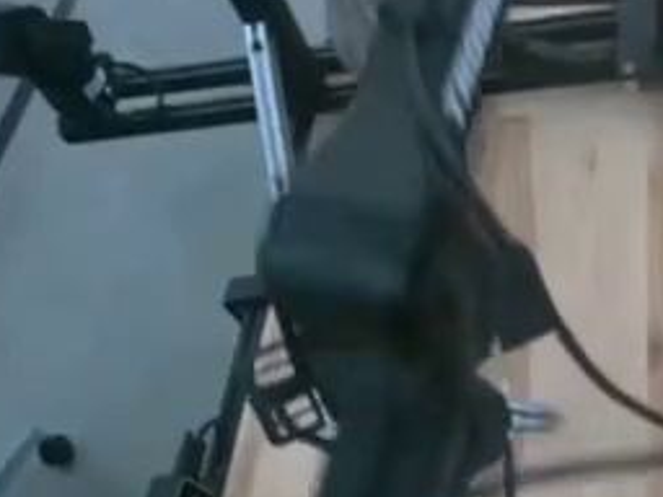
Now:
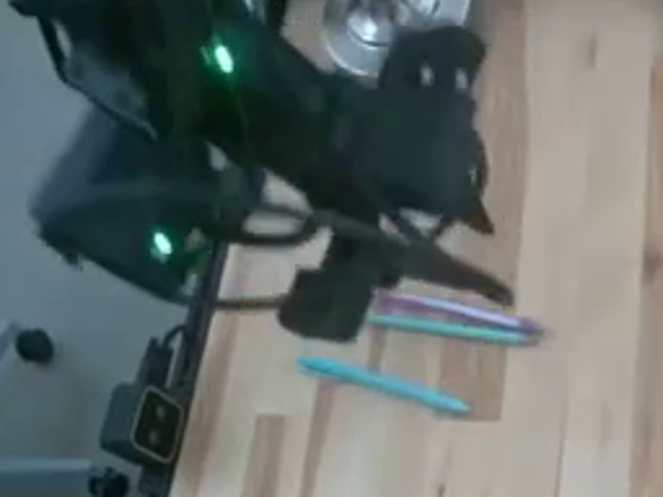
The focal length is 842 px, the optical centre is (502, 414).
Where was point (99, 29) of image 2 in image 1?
moved
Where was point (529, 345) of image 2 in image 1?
[544, 430]
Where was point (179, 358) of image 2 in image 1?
[212, 451]
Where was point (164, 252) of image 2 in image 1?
moved
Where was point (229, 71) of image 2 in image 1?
moved
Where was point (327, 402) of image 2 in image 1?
hidden
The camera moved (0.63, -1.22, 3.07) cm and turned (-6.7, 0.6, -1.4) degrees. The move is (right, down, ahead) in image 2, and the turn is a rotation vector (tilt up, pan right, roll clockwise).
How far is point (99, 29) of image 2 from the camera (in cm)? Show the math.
Match in image 1: it moved, so can't triangulate
Depth ≈ 30.8 cm
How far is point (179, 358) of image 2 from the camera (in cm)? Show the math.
Match in image 1: (212, 451)
Lens distortion: small
Corrected for the turn = (212, 451) rotated by (6.7, -0.6, 1.4) degrees = (202, 345)
Parallax in x = 202 - 179 = 23 px
Pixels from centre = 202 - 502 = -300 px
Depth = (focal length * move right - pixels from centre * move ahead) / parallax = (842 * 0.63 - (-300) * 3.07) / 23 = (530.46 - (-921)) / 23 = 1451.46 / 23 = 63.1 cm
